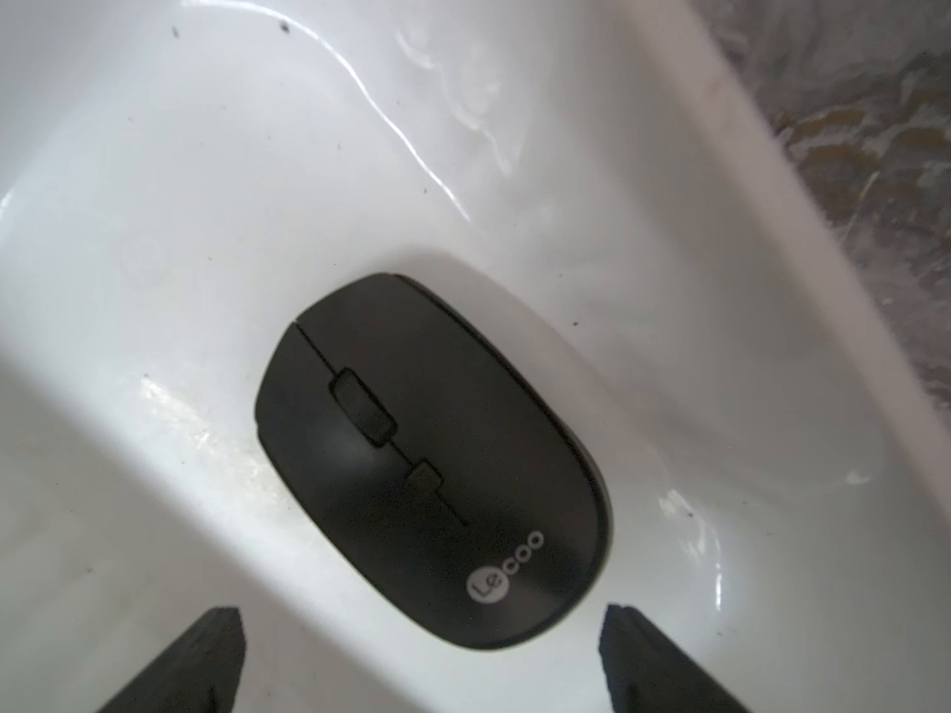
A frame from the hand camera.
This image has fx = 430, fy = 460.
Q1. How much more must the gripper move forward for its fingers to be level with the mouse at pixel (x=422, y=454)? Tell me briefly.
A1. Estimated 2.1 cm.

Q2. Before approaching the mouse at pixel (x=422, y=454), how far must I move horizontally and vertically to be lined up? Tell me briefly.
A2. Just 0.2 cm left and 2.9 cm up.

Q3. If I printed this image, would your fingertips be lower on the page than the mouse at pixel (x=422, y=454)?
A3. Yes.

